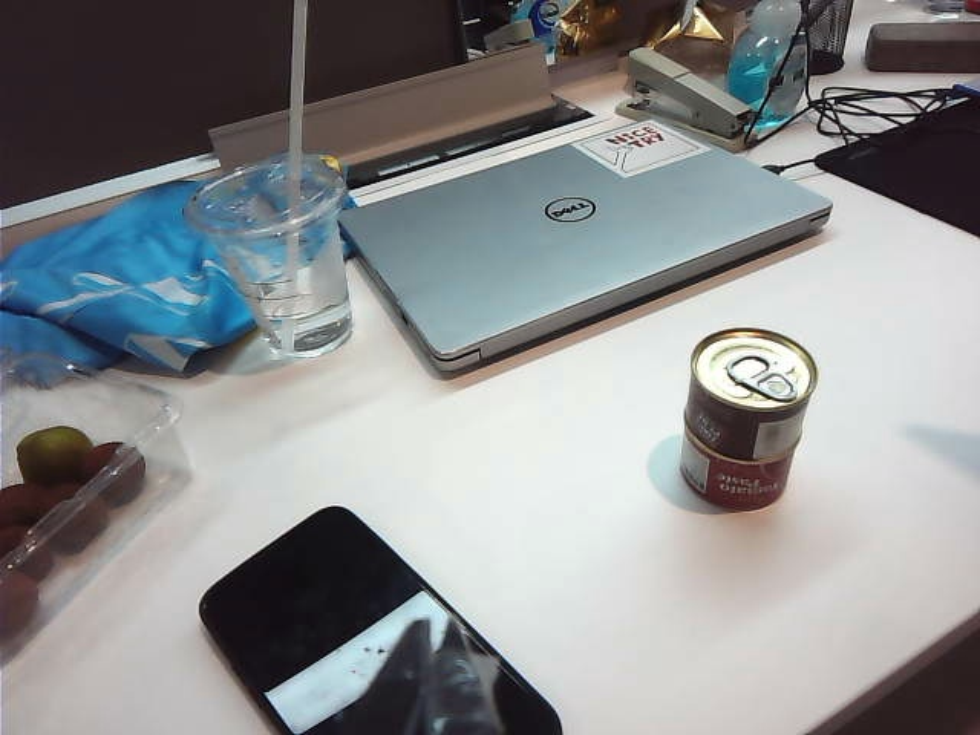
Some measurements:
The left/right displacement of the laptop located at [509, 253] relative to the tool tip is 0.01 m to the right.
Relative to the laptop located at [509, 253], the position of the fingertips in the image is lower.
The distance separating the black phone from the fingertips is 0.23 m.
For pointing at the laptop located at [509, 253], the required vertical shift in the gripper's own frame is down.
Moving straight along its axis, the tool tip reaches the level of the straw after 0.39 m.
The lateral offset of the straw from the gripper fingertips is 0.12 m to the left.
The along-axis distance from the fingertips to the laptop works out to 0.42 m.
